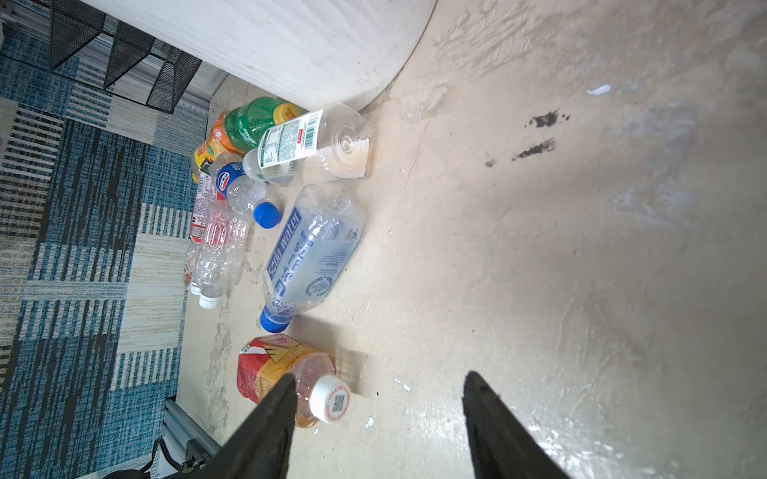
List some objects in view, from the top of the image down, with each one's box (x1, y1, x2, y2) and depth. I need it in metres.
- green plastic bottle: [223, 97, 302, 151], 0.356 m
- clear plastic bottle: [242, 104, 372, 185], 0.228 m
- clear plastic water bottle: [216, 162, 281, 229], 0.365 m
- clear plastic water bottle: [260, 184, 364, 333], 0.224 m
- clear plastic water bottle: [193, 201, 249, 309], 0.402 m
- clear plastic bottle: [237, 334, 351, 428], 0.212 m

